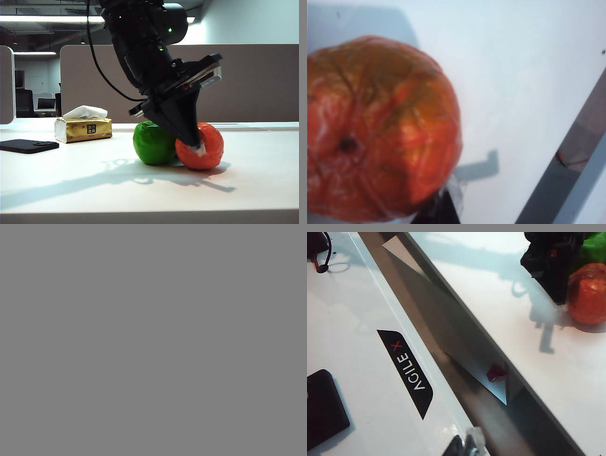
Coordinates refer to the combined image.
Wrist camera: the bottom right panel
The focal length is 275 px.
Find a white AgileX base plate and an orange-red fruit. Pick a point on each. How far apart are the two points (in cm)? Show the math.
White AgileX base plate: pixel (366, 370), depth ≈ 36.3 cm
Orange-red fruit: pixel (596, 293), depth ≈ 32.0 cm
Gap across the image ≈ 30.1 cm
Depth gap = 36.3 − 32.0 = 4.3 cm
Distance = √(gap across the image² + depth gap²) = √(30.1² + 4.3²) = 30.4 cm
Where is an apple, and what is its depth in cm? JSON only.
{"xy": [594, 239], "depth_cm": 35.5}
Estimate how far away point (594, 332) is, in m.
0.36
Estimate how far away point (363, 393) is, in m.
0.35
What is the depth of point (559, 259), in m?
0.29
